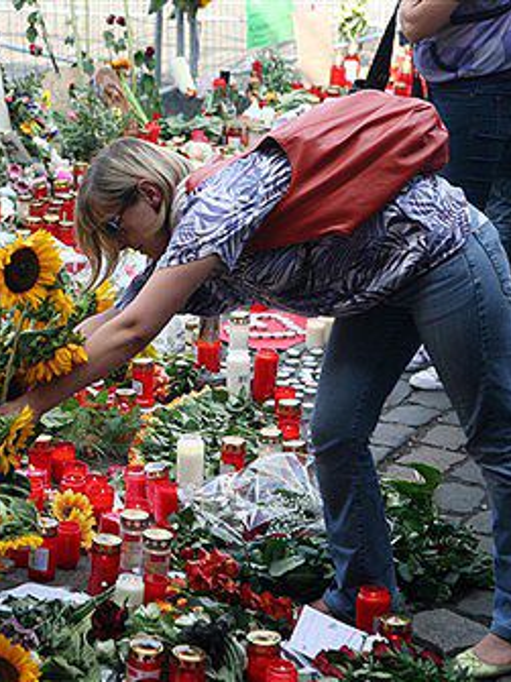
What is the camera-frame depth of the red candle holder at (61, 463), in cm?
472.7
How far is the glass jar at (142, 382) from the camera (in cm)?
540.6
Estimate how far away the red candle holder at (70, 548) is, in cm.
419.9
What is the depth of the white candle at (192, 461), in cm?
457.0
